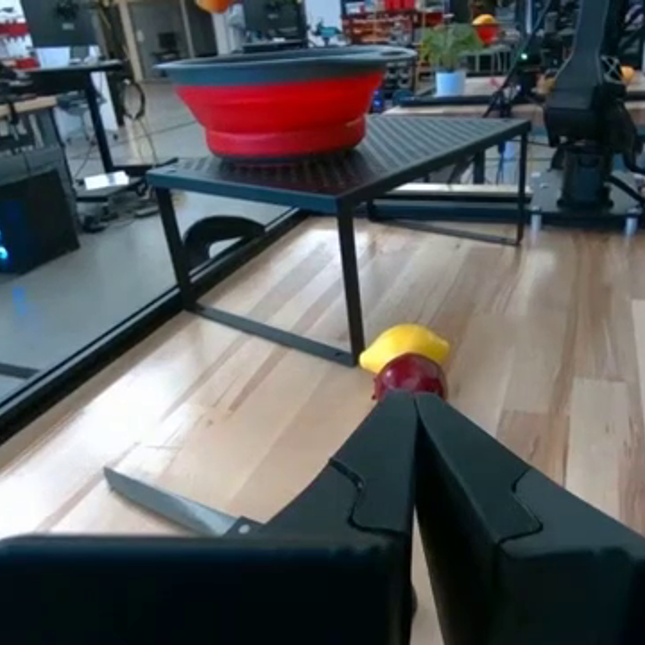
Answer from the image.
(1) Viewed in portrait after an anticlockwise quarter-turn, does the knife seen at column 210, row 522 lie toward the top or bottom?
[a] top [b] bottom
Solution: b
(2) Sweeping right in the camera image, does the gripper travel away from or toward the knife seen at column 210, row 522?
[a] toward [b] away from
Solution: b
